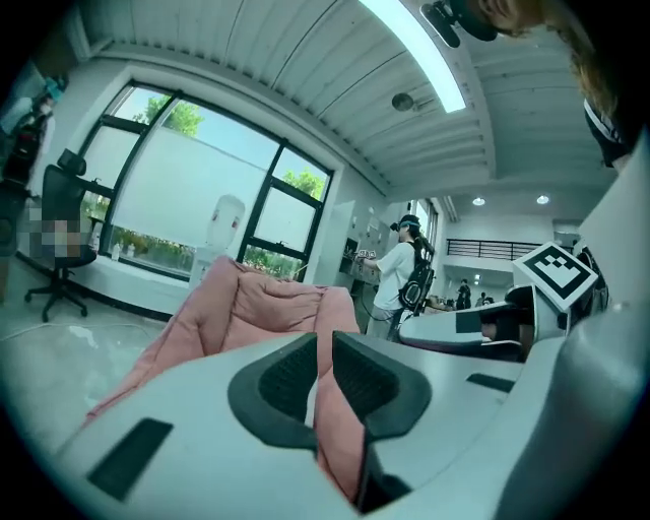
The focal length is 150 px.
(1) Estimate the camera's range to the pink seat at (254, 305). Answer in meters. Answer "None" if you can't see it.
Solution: 0.57
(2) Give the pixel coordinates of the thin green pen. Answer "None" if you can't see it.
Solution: None
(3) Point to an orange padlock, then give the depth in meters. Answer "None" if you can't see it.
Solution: None
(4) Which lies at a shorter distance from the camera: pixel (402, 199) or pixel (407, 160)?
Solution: pixel (407, 160)
